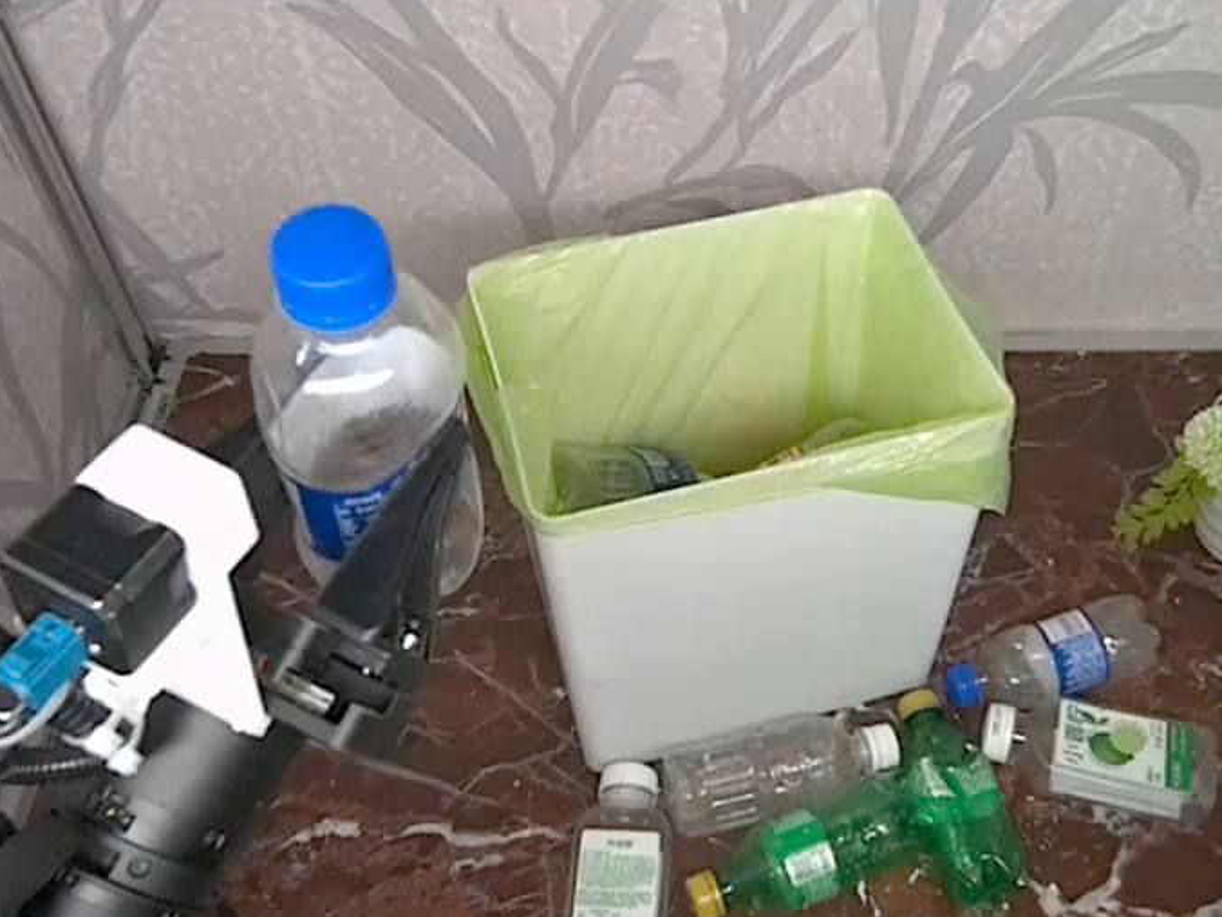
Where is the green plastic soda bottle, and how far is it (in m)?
(944, 825), 0.893 m
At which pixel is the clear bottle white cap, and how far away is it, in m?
(716, 791), 0.901 m
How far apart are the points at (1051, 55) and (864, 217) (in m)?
0.282
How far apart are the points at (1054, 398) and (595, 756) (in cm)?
54.4
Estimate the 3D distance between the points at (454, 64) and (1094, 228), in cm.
57.6
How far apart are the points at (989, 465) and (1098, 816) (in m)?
0.316
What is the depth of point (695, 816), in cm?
89.6
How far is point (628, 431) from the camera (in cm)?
100.0
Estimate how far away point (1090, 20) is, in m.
1.044
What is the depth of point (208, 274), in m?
1.212
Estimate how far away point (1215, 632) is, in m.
1.046
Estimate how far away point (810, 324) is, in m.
0.967
